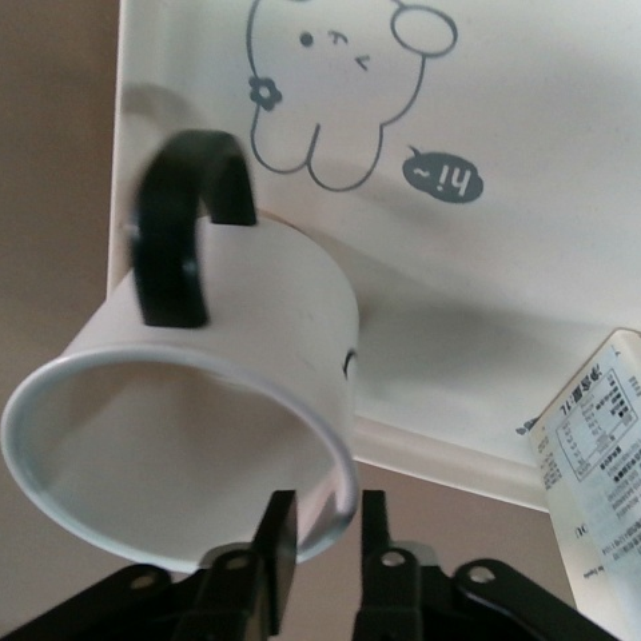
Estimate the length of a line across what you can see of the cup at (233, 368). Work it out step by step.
Actual size: about 12.2 cm
Edge pixels: (122, 556), (310, 240)
Size in the image = sqrt((310 - 122)^2 + (556 - 240)^2) = 368 px
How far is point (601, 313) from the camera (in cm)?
20.5
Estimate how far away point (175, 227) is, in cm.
10.6
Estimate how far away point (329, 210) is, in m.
0.19
